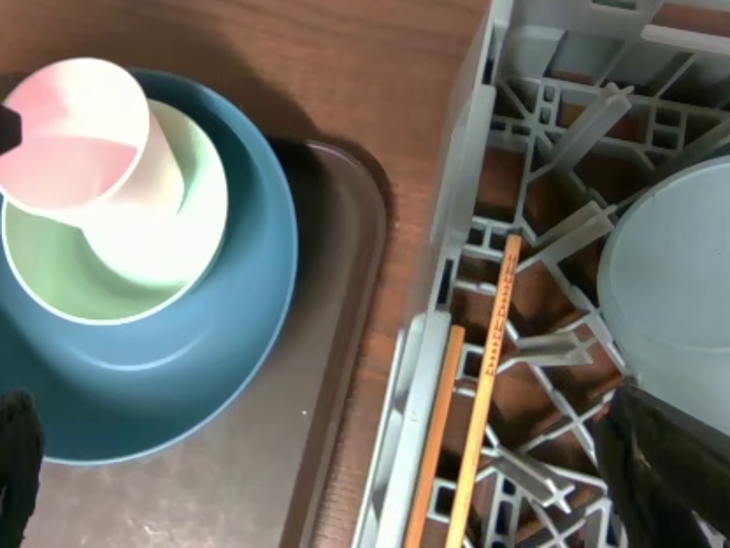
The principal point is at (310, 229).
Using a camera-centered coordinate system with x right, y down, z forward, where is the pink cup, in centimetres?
(-10.5, -2.7, 26.8)

